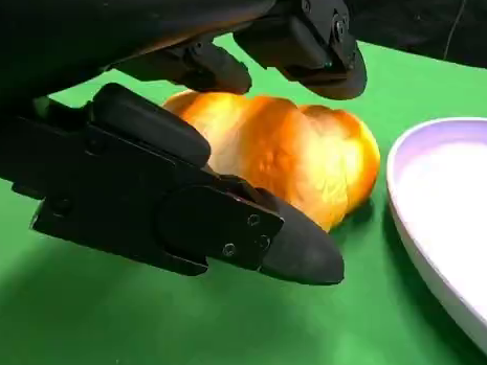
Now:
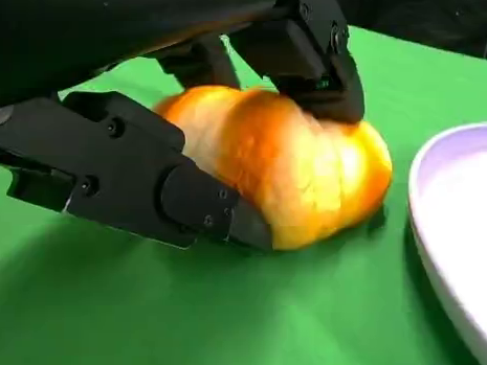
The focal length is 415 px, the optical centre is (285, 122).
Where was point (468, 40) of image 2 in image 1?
[429, 43]
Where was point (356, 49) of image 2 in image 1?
hidden
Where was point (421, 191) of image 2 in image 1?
[398, 178]
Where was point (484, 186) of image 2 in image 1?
[451, 173]
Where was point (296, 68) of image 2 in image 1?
moved
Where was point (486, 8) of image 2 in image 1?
[445, 13]
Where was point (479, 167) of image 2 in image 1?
[446, 157]
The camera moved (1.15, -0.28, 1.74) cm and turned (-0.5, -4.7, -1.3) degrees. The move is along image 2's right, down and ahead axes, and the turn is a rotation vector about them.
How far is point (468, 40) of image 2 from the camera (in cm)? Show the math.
Same point in image 1: (429, 43)
Lens distortion: small
Corrected for the turn = (429, 43) rotated by (0.5, 4.7, 1.3) degrees = (471, 40)
Disparity in x = 471 - 468 = 3 px, too small to triangulate
Depth by eye ≈ 77.1 cm
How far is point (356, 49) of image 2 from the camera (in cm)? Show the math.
Same point in image 1: hidden, so can't triangulate
Depth by eye ≈ 39.7 cm
